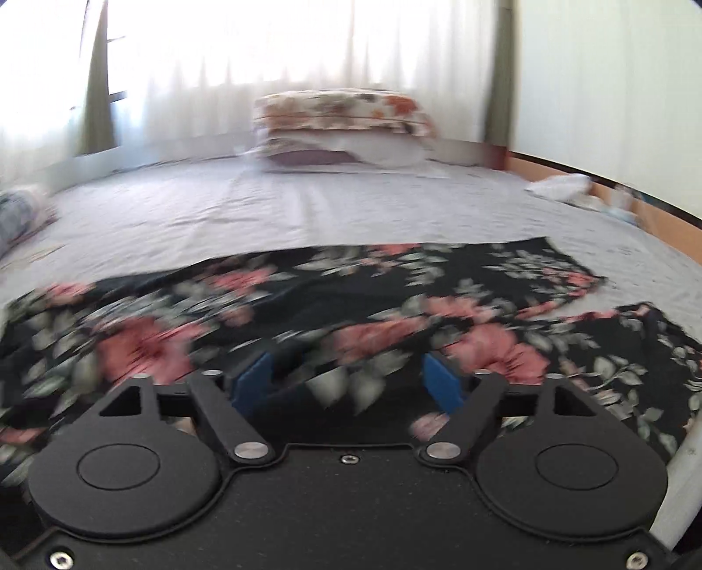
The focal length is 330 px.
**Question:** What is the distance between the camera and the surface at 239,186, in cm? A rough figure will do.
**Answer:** 90

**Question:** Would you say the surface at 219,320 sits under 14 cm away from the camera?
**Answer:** No.

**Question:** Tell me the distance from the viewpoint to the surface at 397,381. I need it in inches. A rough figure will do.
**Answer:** 10

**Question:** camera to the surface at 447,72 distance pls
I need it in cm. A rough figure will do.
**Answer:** 149

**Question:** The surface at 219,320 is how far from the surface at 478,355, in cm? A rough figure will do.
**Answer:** 24

